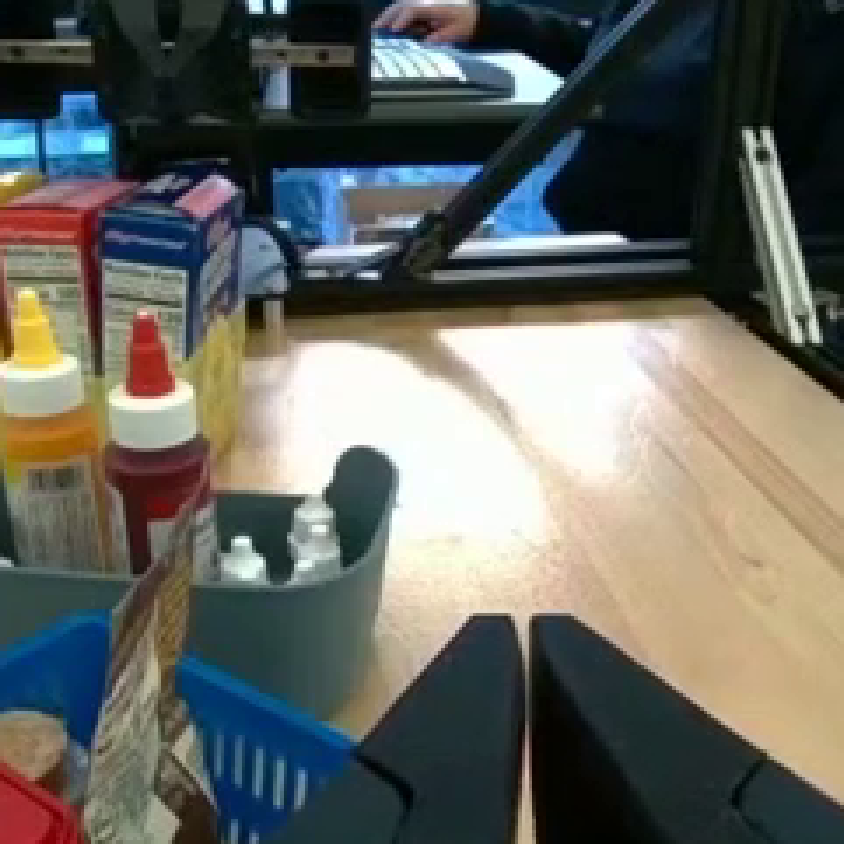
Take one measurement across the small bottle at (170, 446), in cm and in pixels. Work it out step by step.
Physical size ~ 3.1 cm
Edge pixels: (108, 450), (209, 444)
Size in the image = sqrt((209 - 108)**2 + (450 - 444)**2) = 101 px
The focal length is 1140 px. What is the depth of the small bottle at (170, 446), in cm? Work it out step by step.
Distance from the camera = focal length * physical size / size in the image = 1140 * 3.1 / 101 = 35.0 cm
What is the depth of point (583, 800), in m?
0.081
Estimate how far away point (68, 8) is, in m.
0.534
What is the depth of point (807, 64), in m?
0.813
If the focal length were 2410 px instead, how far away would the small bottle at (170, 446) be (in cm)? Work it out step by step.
Distance from the camera = focal length * physical size / size in the image = 2410 * 3.1 / 101 = 74.0 cm
